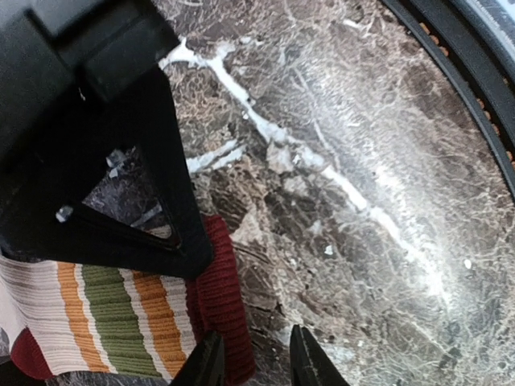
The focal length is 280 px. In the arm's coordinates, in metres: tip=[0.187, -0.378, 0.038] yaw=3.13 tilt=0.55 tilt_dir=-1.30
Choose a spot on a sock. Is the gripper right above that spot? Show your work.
Sock: pixel (72, 317)
Where the gripper would land: (266, 319)
Offset right in the image ≈ -0.111 m
Offset up in the image ≈ -0.011 m
Image right, in the arm's axes = (cos(yaw), sin(yaw)) = (cos(3.13), sin(3.13)) = (-1.000, 0.012)
Image up, in the arm's axes = (-sin(yaw), cos(yaw)) = (-0.012, -1.000)
Move = offset right × image right + offset up × image up = -0.111 × (-1.000, 0.012) + (-0.011) × (-0.012, -1.000) = (0.111, 0.010) m
New position = tip + move = (0.187, -0.378) + (0.111, 0.010) = (0.298, -0.368) m
Length of the move = √(0.111² + 0.010²) = 0.111 m
Lined up (within 0.02 m)? 0.111 ≥ 0.02, so no
